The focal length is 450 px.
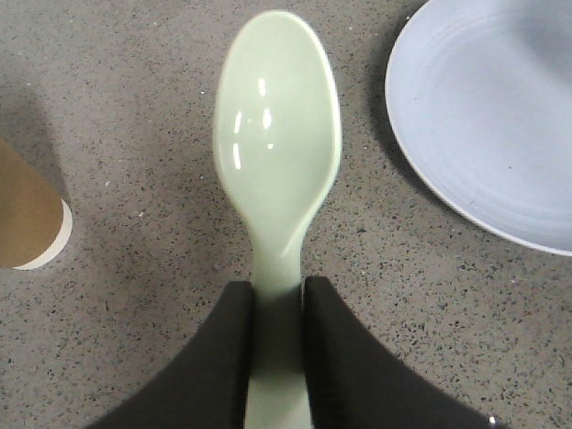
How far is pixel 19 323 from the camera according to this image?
0.299m

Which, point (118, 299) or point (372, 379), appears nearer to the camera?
point (372, 379)

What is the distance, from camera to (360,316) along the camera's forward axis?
0.925 ft

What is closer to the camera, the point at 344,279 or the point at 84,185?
the point at 344,279

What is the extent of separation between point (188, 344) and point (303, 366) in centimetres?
3.2

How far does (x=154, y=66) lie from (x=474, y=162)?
257 mm

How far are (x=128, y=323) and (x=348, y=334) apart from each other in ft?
0.778

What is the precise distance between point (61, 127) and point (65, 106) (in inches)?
0.78

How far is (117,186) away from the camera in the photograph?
0.330m

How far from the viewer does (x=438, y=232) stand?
0.296 meters

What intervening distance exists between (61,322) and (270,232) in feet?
0.796

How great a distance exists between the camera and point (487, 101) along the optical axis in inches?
12.64

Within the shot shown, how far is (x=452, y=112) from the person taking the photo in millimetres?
320

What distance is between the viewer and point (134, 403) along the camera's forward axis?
0.067 meters

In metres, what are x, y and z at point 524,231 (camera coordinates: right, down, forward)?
(0.144, 0.010, 0.280)

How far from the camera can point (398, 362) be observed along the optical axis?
0.081 meters

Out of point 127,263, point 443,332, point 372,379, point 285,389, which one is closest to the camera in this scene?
point 372,379

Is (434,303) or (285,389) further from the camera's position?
(434,303)

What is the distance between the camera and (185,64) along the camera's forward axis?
14.40 inches

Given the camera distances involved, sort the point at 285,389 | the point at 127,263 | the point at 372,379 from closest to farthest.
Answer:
the point at 372,379 < the point at 285,389 < the point at 127,263

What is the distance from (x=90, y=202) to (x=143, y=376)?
0.424 feet

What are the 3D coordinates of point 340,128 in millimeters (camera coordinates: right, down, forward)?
(13, -22, 113)

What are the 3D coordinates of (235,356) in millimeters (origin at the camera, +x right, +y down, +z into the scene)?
(-9, 25, 82)
